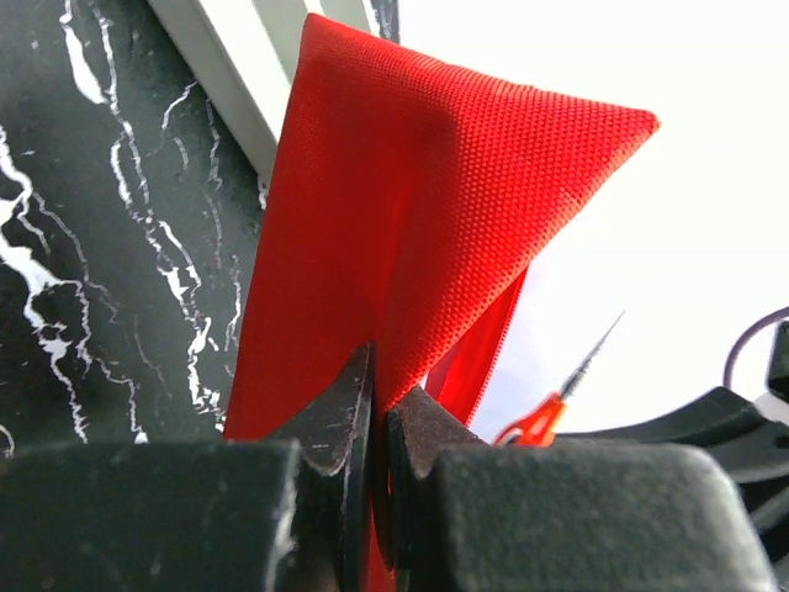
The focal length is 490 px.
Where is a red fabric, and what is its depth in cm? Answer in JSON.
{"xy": [428, 173], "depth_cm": 10.3}
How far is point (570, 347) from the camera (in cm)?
60.1
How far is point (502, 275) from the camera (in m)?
0.093
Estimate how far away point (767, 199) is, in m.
0.452
